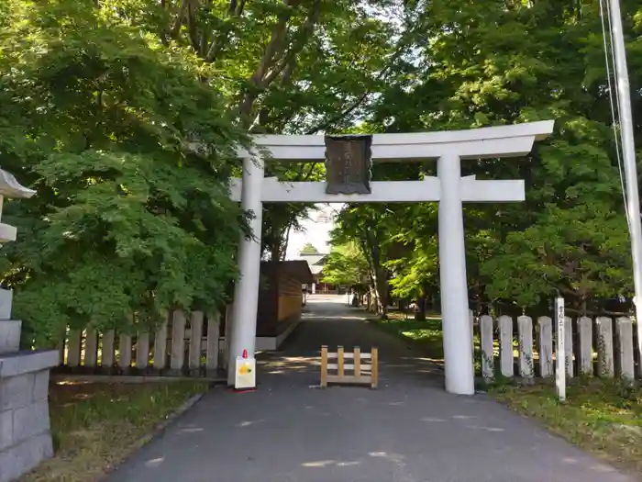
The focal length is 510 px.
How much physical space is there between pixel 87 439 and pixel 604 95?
11847mm

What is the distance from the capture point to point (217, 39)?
1211cm

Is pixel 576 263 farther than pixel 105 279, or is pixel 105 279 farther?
pixel 576 263

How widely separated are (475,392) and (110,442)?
6170 millimetres

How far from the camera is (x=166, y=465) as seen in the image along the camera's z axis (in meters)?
5.14

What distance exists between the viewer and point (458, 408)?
7883 mm

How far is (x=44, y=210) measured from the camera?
24.0ft

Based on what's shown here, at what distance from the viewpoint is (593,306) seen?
1149cm

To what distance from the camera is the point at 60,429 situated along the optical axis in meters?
6.18

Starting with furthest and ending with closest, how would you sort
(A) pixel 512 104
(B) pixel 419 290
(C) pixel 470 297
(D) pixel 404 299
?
(D) pixel 404 299
(B) pixel 419 290
(C) pixel 470 297
(A) pixel 512 104

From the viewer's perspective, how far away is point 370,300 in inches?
1741

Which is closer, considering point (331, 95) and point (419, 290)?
point (331, 95)

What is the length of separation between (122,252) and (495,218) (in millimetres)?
8193

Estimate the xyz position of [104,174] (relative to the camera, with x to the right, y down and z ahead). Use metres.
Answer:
(-2.99, -0.91, 7.03)

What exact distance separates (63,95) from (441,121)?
25.5ft

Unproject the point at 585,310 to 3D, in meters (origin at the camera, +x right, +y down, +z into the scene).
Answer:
(5.41, 1.43, 10.45)

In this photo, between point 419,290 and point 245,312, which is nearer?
point 245,312

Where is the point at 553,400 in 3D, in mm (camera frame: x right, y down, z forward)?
(3710, 2546, 8148)

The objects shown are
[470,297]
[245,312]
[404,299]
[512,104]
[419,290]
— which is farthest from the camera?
[404,299]

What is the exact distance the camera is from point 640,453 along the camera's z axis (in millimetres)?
5578

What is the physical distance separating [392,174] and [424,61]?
3.38 metres

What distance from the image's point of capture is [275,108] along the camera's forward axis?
42.5 feet

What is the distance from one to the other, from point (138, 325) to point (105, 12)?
5.85 metres
